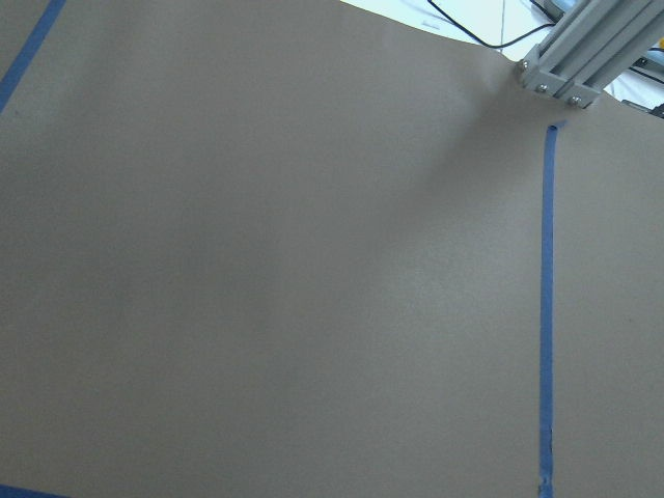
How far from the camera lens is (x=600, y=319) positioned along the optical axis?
36.3cm

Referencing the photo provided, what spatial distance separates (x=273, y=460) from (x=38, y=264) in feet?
0.582

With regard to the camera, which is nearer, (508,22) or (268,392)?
(268,392)

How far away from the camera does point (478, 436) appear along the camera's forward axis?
308mm

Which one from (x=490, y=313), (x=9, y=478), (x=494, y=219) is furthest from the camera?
(x=494, y=219)

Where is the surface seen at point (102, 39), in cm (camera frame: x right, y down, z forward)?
(-16.4, -15.1, 34.2)

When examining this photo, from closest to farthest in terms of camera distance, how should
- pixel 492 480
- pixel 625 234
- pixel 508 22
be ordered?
pixel 492 480
pixel 625 234
pixel 508 22

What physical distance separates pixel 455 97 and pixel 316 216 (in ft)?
0.559

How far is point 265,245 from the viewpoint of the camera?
319 millimetres

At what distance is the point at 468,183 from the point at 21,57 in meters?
0.329

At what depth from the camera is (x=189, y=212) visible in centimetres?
31.4

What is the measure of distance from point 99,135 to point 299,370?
0.661 ft

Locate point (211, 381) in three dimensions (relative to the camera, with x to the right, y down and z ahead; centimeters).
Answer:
(-7.1, 7.5, 28.1)

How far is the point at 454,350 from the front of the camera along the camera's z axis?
1.067 feet

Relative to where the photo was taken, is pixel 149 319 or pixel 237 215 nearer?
pixel 149 319

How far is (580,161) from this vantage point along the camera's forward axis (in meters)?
0.413

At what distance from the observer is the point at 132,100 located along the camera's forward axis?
332 millimetres

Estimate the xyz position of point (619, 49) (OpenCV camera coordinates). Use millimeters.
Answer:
(220, -155, 368)

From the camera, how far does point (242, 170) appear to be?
1.095 feet

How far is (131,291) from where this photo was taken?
0.289m

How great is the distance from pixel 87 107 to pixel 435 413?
304mm

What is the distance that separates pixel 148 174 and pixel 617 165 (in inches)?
15.20

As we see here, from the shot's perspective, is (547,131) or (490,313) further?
(547,131)
